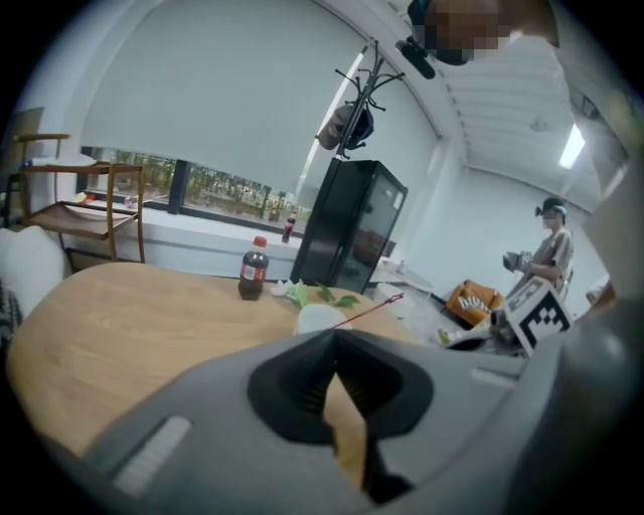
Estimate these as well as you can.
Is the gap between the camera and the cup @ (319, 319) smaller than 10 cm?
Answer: No.
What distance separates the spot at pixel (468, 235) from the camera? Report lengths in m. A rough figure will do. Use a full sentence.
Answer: The distance between the lens and the spot at pixel (468, 235) is 2.02 m.
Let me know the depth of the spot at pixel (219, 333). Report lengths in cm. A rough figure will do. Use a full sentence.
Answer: The distance between the lens and the spot at pixel (219, 333) is 21 cm.
